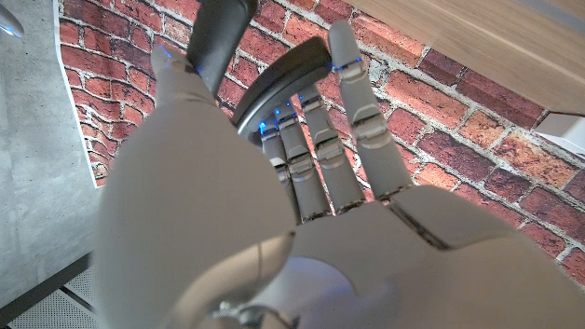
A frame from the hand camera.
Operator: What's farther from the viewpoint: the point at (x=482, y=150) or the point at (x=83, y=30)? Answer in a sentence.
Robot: The point at (x=83, y=30) lies farther out.
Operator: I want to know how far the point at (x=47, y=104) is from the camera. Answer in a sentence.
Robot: It's 747 mm away.
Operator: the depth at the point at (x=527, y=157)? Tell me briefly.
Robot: Looks like 511 mm.
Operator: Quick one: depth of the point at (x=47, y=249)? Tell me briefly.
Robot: Approximately 983 mm.
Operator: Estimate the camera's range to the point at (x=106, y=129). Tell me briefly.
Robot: Close to 795 mm.
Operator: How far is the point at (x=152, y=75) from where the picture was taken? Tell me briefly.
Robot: 741 mm or so.
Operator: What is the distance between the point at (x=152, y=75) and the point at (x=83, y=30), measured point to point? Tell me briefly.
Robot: About 220 mm.
